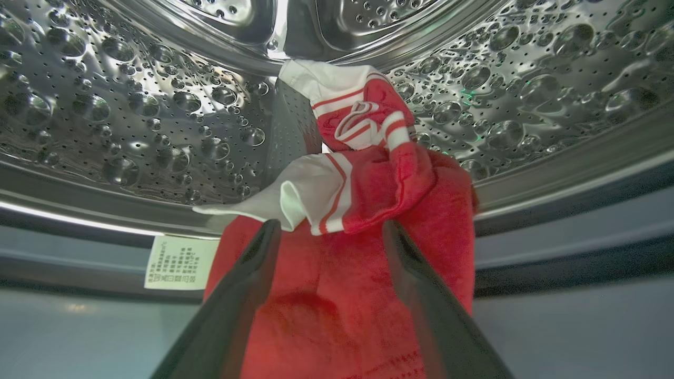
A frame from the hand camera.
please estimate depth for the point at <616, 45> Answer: ~18.2 centimetres.
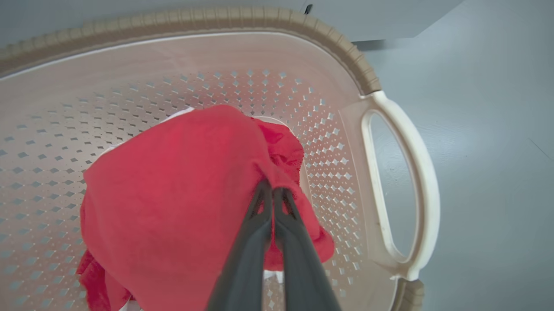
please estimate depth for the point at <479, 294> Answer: ~39.7 centimetres.
